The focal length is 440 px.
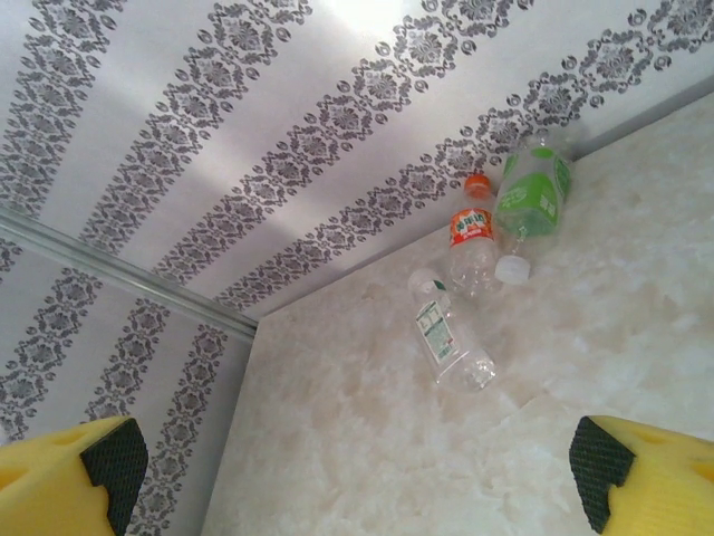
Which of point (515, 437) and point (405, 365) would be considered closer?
point (515, 437)

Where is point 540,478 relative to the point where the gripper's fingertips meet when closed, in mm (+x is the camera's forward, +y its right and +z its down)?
(266, 151, 135)

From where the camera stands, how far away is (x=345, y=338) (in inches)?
26.30

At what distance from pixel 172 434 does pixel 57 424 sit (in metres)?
0.19

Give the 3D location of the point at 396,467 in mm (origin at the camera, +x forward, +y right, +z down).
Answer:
(480, 43, 213)

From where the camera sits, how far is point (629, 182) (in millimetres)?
418

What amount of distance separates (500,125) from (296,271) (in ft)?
1.43

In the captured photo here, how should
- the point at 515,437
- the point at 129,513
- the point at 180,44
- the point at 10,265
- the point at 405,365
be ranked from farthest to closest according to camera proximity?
the point at 10,265, the point at 405,365, the point at 180,44, the point at 515,437, the point at 129,513

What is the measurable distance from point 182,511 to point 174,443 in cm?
11.8

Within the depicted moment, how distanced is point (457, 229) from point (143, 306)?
2.153 ft

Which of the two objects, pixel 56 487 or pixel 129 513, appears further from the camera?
pixel 129 513

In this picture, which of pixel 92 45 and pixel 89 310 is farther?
pixel 89 310

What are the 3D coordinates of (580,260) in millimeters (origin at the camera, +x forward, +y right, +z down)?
(421, 216, -12)

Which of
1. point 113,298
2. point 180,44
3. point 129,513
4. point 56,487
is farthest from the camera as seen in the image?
point 113,298

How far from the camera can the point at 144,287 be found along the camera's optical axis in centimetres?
84.9

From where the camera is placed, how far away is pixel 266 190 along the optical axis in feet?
2.03

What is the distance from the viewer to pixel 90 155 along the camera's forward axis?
23.82 inches

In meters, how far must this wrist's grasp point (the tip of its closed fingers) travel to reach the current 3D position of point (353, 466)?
0.48

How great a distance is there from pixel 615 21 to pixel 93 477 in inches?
18.83

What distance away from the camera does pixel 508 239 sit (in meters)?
0.44

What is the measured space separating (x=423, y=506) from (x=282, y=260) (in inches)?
18.04

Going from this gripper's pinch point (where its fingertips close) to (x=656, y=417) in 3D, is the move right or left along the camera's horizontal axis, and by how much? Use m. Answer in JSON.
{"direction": "right", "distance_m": 0.218}

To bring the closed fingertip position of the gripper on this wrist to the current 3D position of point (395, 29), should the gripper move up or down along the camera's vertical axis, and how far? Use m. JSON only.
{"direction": "up", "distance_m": 0.264}

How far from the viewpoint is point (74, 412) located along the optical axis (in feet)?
2.37

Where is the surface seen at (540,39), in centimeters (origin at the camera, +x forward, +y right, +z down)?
(39.9, 16.8, -21.4)

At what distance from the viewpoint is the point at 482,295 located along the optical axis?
497mm

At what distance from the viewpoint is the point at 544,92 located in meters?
0.44
